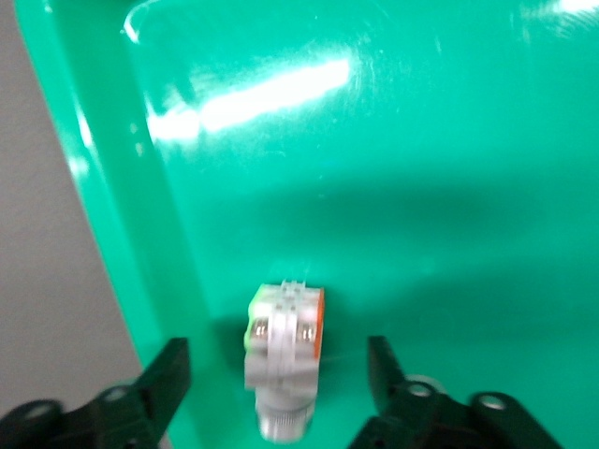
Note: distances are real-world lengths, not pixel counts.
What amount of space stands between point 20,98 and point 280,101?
0.125m

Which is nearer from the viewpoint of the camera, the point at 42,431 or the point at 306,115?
the point at 42,431

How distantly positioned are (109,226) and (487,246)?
164mm

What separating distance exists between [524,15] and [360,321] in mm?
146

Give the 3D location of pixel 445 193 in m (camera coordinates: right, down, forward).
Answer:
(0.063, -0.016, 0.159)

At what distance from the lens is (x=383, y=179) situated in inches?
6.32

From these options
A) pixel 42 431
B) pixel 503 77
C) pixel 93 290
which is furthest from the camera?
pixel 93 290

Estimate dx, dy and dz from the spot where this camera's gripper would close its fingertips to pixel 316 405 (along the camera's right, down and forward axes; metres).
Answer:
(0.018, 0.030, 0.024)

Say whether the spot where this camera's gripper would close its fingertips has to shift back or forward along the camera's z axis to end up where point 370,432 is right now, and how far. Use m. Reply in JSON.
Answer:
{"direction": "back", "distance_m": 0.080}

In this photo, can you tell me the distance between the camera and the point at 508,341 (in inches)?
6.69

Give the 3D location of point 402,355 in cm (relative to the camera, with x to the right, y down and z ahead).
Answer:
(4.9, 6.2, 17.7)

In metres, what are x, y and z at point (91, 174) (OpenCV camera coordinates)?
(-0.086, -0.022, 0.146)

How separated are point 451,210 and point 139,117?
0.145 m

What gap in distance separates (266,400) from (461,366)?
96 millimetres

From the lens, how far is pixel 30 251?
187 mm

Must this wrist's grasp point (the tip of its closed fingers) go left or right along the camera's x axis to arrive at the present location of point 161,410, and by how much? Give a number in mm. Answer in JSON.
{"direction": "left", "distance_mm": 38}

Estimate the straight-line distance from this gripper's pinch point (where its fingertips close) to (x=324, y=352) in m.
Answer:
0.027

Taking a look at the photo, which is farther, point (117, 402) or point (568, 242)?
point (568, 242)

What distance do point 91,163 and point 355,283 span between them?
12.5 centimetres

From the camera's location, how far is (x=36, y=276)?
0.624ft

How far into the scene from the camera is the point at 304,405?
0.505 ft

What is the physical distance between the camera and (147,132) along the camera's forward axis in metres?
0.165

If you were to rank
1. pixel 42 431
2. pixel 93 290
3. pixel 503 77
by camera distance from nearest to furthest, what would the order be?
pixel 42 431 → pixel 503 77 → pixel 93 290

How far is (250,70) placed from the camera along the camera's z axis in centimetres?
15.6

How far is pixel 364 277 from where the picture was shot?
0.171m

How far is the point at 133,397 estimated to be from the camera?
10.9 cm
